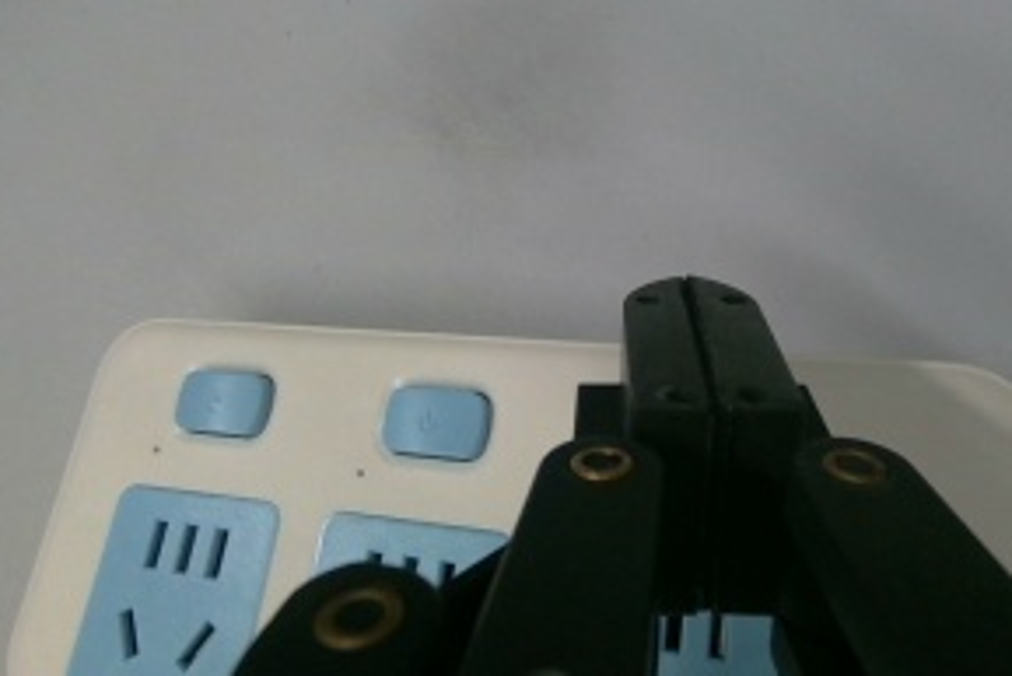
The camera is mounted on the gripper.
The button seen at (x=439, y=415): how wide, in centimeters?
1.2cm
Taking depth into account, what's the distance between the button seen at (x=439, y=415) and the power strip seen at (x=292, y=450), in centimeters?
2.8cm
